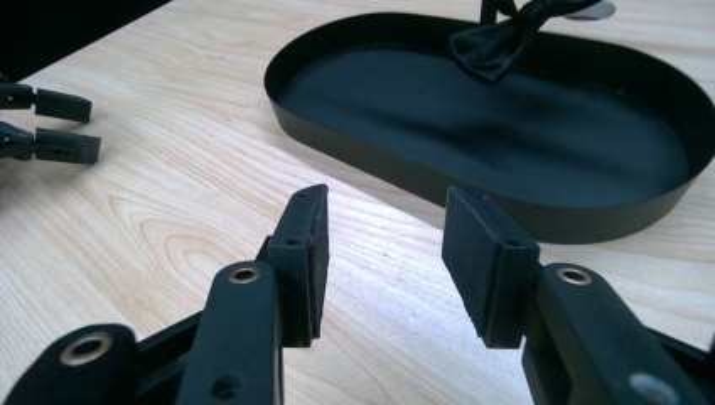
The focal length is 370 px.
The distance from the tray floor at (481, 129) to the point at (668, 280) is 5.2 inches.
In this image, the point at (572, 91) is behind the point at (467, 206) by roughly 6.6 inches.
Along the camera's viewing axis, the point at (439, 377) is 6.1 inches out.
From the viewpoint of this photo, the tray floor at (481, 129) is 9.8 inches away.
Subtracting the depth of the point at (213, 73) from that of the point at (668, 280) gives -8.2 inches.
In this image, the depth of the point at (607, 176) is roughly 8.1 inches.
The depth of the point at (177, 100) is 13.8 inches.
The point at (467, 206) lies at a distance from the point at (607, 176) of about 6.4 inches.
